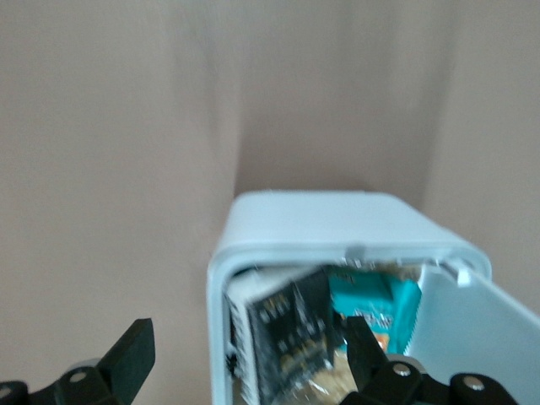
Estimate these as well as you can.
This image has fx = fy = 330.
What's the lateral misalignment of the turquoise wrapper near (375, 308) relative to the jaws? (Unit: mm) right: 71
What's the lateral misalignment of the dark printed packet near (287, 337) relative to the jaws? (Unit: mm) right: 19
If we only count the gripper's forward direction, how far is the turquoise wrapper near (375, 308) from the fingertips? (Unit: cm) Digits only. 2.2
